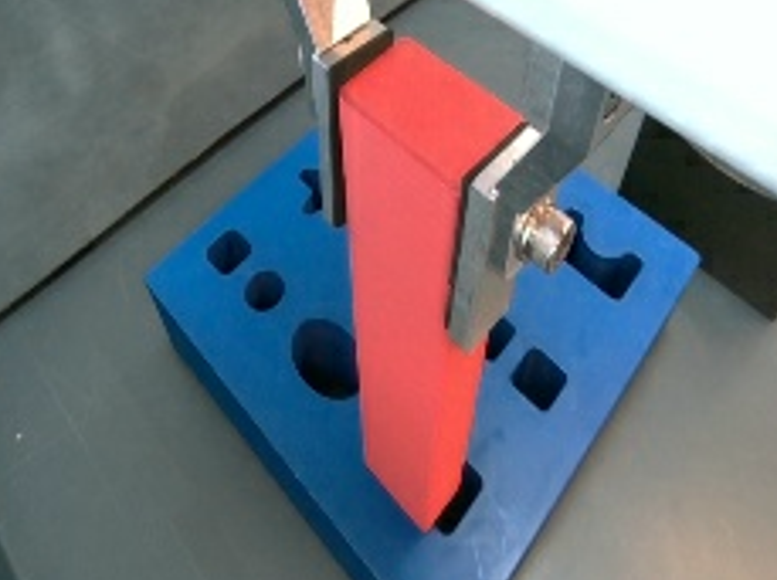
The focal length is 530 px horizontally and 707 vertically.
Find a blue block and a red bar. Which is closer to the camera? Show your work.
Blue block: at (239, 310), depth ≈ 29.4 cm
Red bar: at (415, 127), depth ≈ 12.8 cm
Depths: 12.8 < 29.4
Answer: red bar
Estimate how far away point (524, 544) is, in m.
0.235
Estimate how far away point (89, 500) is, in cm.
30.2
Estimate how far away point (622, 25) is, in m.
0.067
